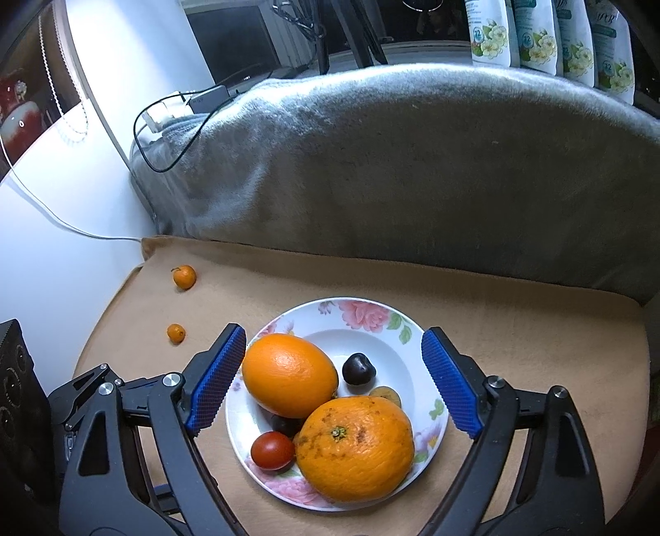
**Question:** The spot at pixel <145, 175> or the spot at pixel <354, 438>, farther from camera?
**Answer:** spot at pixel <145, 175>

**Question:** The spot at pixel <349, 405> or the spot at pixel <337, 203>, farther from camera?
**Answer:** spot at pixel <337, 203>

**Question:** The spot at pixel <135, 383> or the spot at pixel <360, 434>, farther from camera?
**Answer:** spot at pixel <360, 434>

